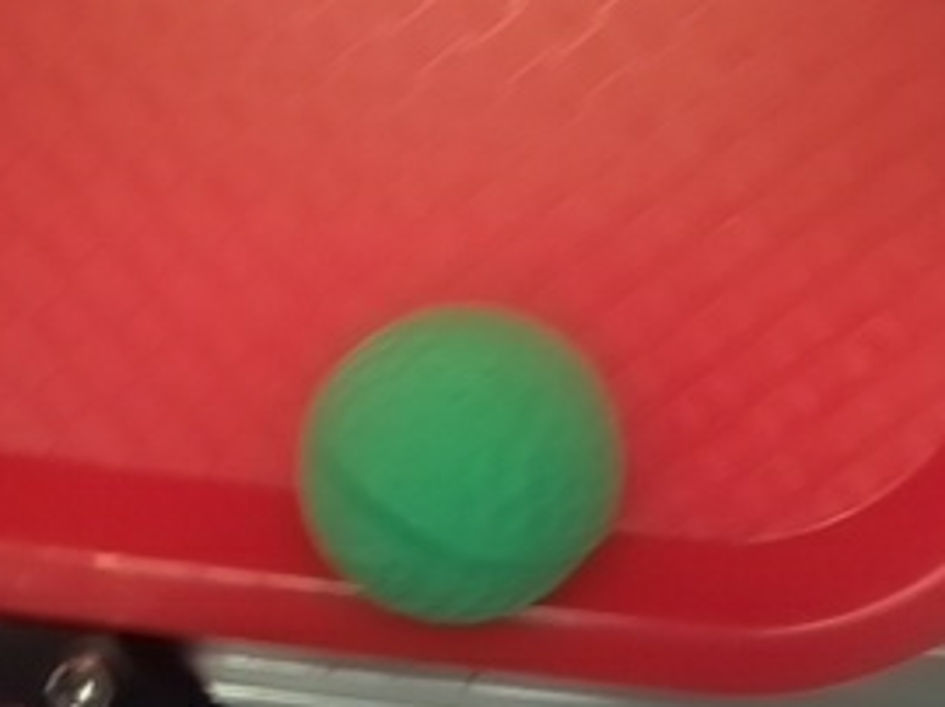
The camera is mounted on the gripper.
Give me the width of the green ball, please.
I'd estimate 0.040 m.

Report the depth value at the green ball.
About 0.137 m.

